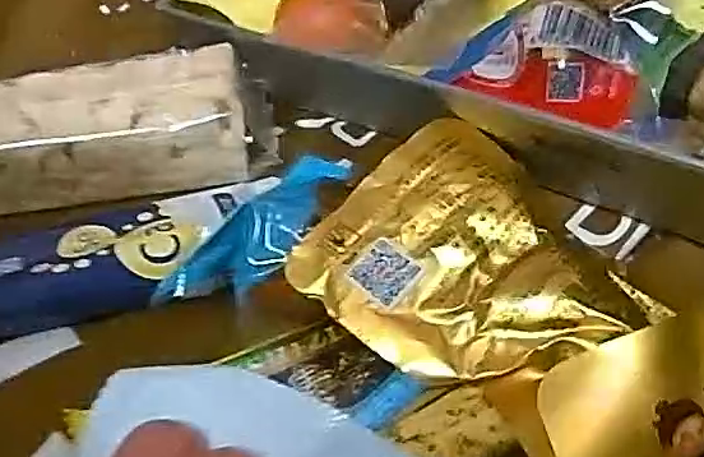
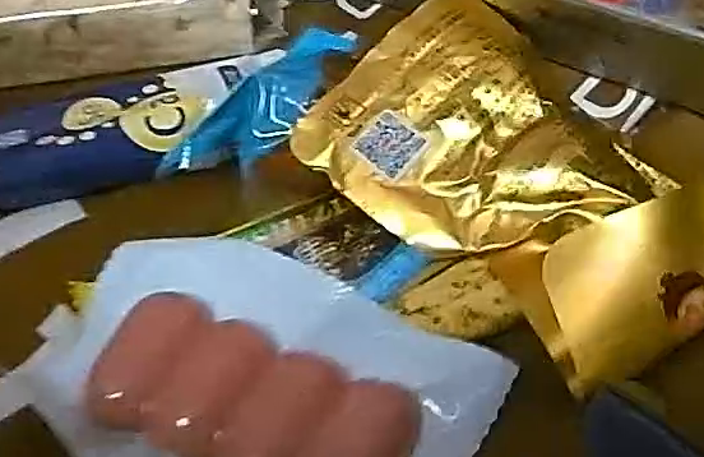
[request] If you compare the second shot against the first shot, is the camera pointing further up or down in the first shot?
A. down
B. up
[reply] B. up
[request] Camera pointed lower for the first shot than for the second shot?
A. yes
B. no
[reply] B. no
